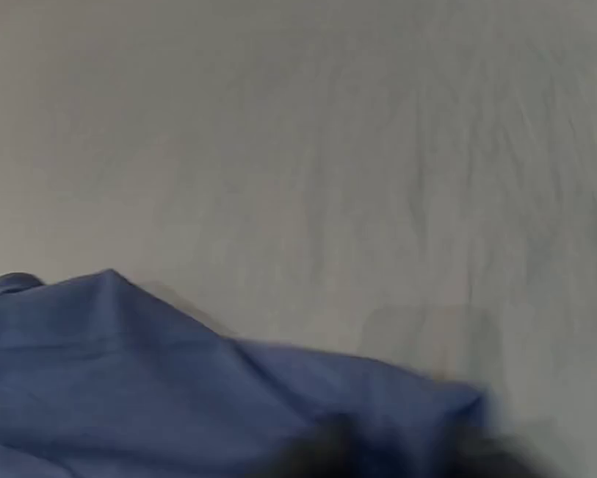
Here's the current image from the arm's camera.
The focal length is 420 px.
Comparing how far the point at [551, 212] and the point at [310, 370] are from the camera, the farther is the point at [551, 212].
Comparing how far the point at [161, 408] and the point at [193, 186] are from the camera, the farther is the point at [193, 186].
The depth of the point at [237, 87] is 21.5 centimeters.
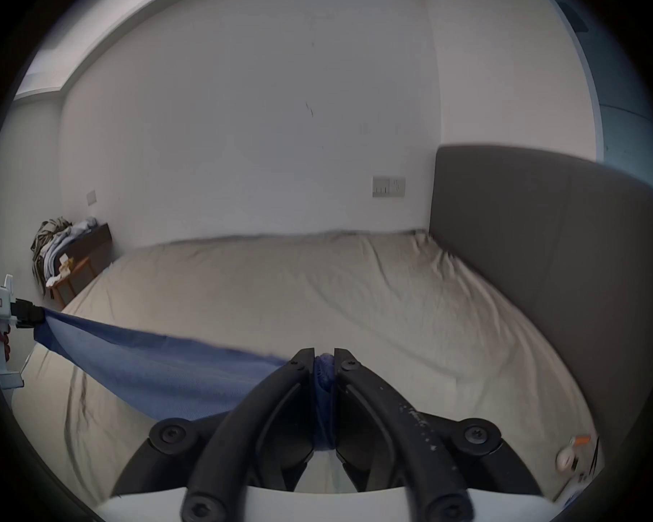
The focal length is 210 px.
Comparing how far the point at [221, 138] and the point at [488, 193] are from the camera, the farther is the point at [221, 138].
Comparing how far the point at [434, 213] and the point at [391, 281] are from the camera, the farther is the point at [434, 213].
The depth of the point at [286, 139] is 86.5 centimeters.
